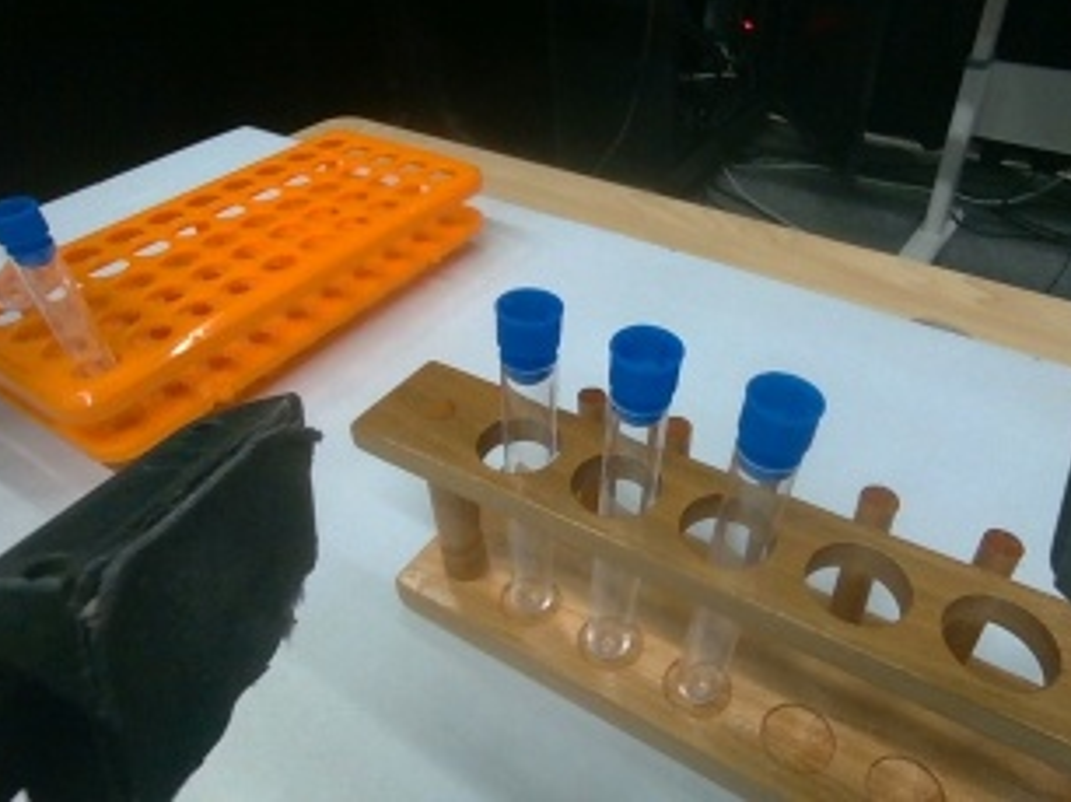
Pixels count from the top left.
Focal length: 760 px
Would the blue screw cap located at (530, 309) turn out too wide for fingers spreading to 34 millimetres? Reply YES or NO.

NO

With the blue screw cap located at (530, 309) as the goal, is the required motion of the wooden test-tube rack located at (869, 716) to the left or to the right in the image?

left

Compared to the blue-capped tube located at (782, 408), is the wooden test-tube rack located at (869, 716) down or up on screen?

down

